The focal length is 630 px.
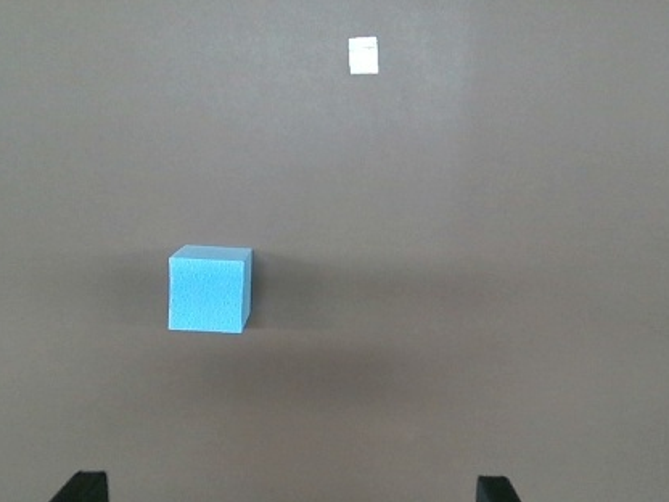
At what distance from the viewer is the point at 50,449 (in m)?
0.585

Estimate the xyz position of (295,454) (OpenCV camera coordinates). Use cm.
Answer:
(-3.7, 19.3, 59.2)

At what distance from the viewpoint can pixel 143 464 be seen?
590 mm

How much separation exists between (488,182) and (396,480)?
0.969 ft

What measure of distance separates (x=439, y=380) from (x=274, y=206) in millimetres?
223

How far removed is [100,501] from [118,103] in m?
0.449

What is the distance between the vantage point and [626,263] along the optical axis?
22.32 inches

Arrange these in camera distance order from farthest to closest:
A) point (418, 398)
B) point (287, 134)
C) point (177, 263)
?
1. point (418, 398)
2. point (287, 134)
3. point (177, 263)

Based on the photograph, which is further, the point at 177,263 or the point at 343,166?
the point at 343,166

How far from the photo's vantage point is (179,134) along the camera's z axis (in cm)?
53.7

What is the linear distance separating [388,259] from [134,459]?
1.004 ft

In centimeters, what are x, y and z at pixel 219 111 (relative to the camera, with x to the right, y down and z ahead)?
(-9.9, -11.9, 53.5)

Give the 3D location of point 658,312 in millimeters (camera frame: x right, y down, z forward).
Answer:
(301, 58, 576)

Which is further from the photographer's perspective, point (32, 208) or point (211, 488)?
point (211, 488)

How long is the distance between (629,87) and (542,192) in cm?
11.6

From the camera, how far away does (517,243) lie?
22.09 inches

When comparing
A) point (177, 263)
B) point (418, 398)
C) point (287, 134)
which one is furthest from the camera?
point (418, 398)

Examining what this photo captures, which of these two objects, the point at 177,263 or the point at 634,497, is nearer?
the point at 177,263

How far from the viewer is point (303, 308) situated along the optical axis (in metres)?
0.568

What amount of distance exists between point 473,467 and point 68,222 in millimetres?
439

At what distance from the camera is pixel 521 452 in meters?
0.597

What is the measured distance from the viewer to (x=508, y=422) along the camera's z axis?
592 mm

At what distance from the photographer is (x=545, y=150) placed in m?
0.547
